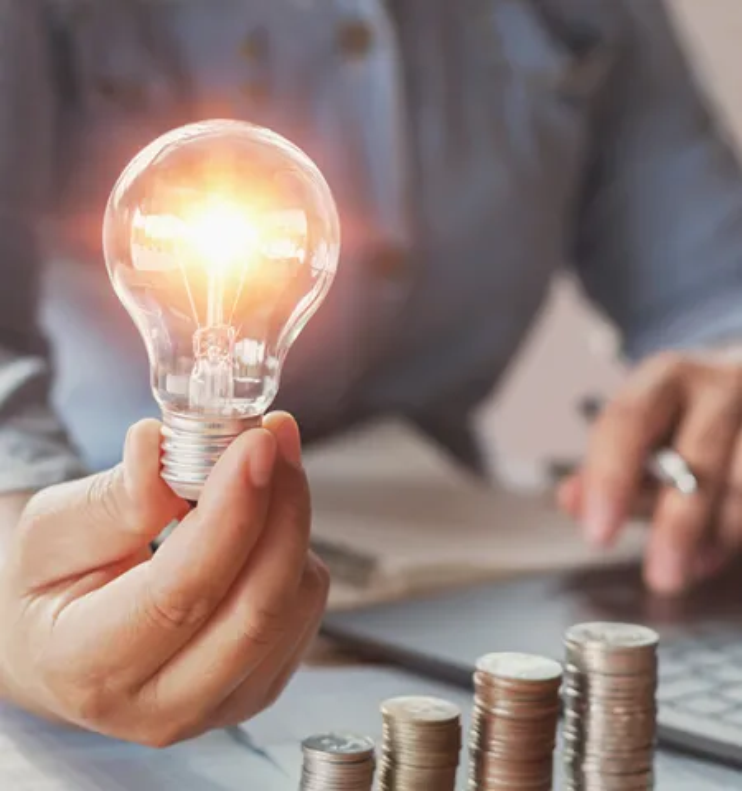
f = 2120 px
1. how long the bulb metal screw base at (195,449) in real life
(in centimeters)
2.6 centimeters.
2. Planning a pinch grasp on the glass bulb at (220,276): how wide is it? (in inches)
I'd say 2.3 inches.
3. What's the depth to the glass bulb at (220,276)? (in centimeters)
Somewhere near 57.4 centimeters.
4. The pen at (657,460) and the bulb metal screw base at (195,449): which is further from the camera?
The pen lies farther out.
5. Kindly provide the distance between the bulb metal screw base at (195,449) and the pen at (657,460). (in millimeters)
399 millimeters
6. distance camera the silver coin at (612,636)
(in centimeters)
Maybe 58.5 centimeters.
